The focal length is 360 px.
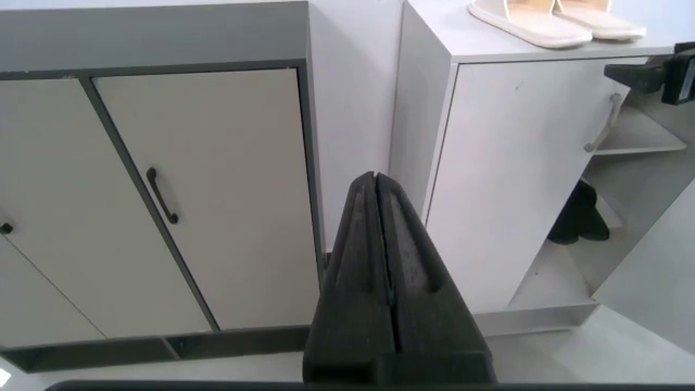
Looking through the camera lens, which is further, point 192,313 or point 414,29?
point 192,313

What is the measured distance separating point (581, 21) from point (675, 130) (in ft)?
1.071

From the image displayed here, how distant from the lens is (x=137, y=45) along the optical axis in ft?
1.663

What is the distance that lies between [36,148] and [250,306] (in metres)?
0.496

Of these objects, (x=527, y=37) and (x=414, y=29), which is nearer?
(x=527, y=37)

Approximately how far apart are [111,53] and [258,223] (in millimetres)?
332

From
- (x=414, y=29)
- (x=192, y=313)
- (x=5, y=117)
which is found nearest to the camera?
(x=5, y=117)

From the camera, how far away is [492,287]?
32.32 inches

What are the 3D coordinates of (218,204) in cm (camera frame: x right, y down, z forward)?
(-22.0, 0.7, 60.2)

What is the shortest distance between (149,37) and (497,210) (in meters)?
0.642

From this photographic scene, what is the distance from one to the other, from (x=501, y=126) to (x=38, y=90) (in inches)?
24.94

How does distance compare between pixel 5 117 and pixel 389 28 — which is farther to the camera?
pixel 389 28

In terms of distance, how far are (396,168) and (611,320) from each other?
2.675 ft

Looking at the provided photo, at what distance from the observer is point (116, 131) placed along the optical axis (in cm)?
49.7

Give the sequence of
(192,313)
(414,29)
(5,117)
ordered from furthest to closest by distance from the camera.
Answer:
(192,313) > (414,29) > (5,117)

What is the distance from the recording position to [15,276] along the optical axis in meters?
0.673

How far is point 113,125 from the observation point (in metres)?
0.489

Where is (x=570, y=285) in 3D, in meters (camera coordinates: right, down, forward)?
(0.594, 0.226, 0.938)

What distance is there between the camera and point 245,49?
1.626ft

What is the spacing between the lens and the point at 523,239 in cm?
70.7

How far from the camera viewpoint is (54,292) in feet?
2.342

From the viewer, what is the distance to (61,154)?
50.8 cm

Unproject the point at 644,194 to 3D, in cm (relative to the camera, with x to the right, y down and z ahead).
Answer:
(63.3, -1.2, 74.9)
